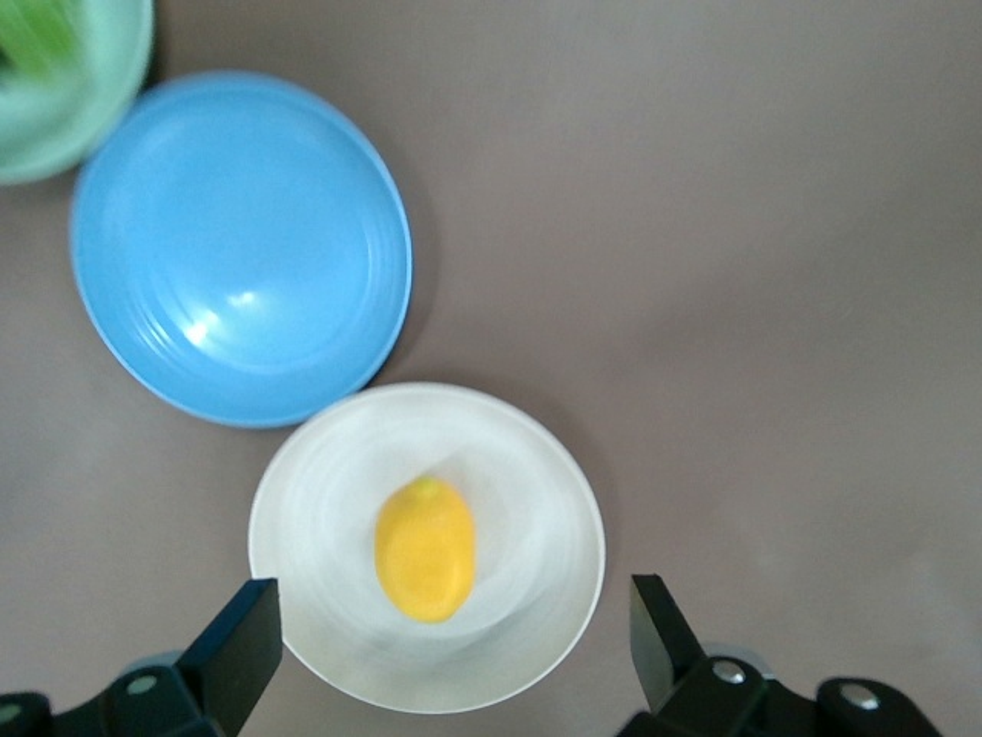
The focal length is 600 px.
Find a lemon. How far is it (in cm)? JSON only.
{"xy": [427, 548], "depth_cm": 33.6}
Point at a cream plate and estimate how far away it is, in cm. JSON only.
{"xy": [539, 478], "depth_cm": 36.4}
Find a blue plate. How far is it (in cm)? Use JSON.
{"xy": [230, 246], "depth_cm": 35.2}
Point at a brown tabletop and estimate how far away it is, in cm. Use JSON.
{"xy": [735, 229], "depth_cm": 35.4}
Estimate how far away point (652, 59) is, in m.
0.336
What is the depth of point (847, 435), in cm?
37.3
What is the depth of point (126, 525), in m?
0.401
